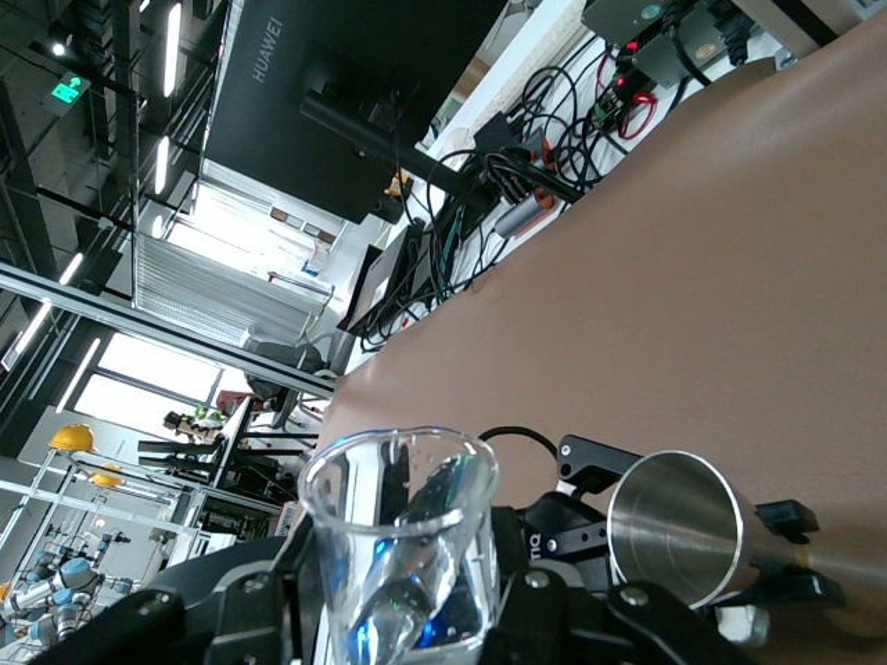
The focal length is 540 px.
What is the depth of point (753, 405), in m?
0.32
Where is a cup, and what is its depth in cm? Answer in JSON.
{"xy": [395, 499], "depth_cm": 16.4}
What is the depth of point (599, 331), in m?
0.48
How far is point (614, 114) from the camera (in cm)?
60.2
